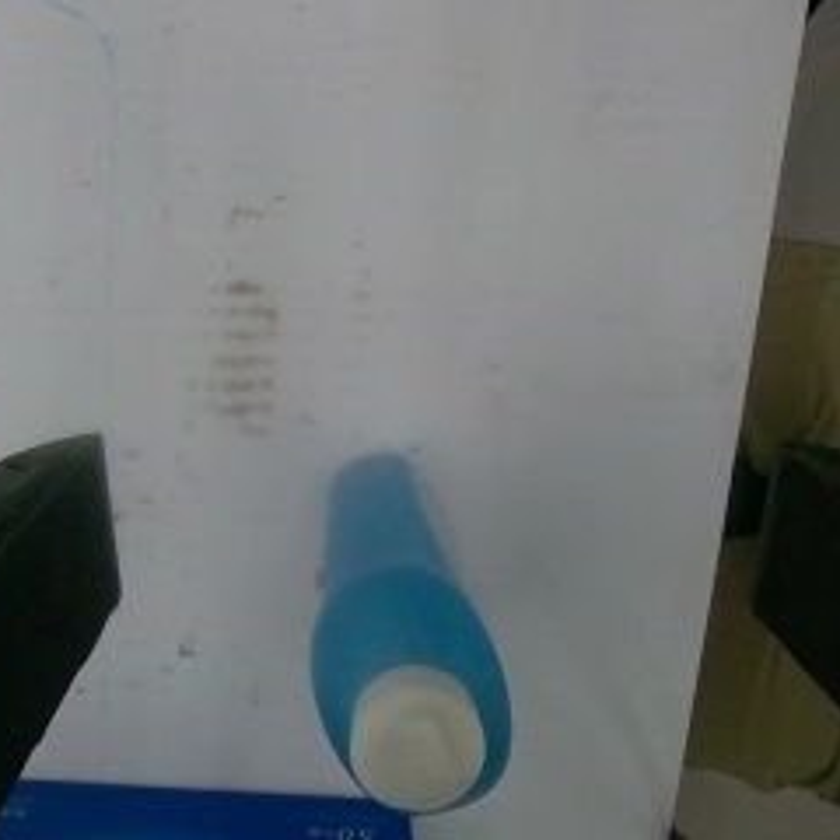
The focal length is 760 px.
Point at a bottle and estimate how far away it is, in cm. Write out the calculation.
Location: (411, 638)
Opposite edges: (312, 678), (471, 605)
Apparent size = √((471 − 312)² + (678 − 605)²) = 175 px
Actual size ≈ 4.7 cm
Distance from the camera = focal length × actual size ÷ apparent size = 760 × 4.7 ÷ 175 = 20.4 cm
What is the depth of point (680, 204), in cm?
34.1
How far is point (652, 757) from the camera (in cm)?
38.4
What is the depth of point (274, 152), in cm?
33.8
